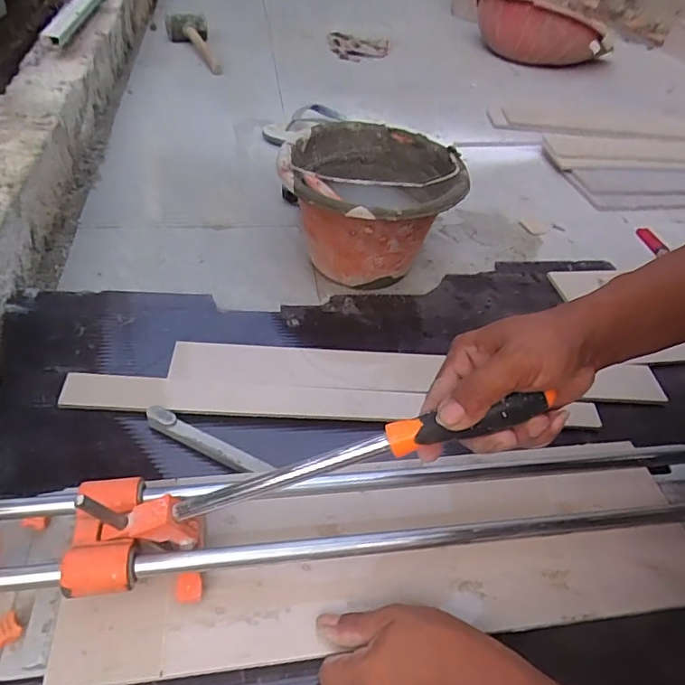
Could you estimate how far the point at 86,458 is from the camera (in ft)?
1.710

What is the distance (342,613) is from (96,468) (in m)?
0.273

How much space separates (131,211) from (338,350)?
1.470 feet

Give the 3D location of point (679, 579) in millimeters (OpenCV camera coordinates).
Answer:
(297, 210, 465)

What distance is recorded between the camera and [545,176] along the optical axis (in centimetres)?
109.3

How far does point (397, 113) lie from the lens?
1.382 meters

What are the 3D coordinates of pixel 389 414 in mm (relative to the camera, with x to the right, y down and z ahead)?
(52, 79, 582)

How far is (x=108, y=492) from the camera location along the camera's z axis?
15.95 inches

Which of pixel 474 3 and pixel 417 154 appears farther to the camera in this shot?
pixel 474 3

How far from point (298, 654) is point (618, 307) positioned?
342 millimetres

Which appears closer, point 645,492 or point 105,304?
point 645,492

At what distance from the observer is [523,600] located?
437 mm

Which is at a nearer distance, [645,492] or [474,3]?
[645,492]

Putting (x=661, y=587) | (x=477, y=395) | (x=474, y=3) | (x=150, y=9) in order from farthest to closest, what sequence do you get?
(x=474, y=3) > (x=150, y=9) > (x=661, y=587) > (x=477, y=395)

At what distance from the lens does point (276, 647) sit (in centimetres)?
40.1

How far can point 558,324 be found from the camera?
0.339 m

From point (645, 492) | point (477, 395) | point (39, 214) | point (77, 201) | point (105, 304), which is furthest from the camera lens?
point (77, 201)

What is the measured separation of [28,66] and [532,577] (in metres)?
1.084

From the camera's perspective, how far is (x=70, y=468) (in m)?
0.509

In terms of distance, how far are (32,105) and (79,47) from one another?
0.964ft

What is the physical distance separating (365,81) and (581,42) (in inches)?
27.78

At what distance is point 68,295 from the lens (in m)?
0.638

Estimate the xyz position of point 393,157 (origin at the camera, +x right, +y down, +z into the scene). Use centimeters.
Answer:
(8.0, -28.9, 82.4)
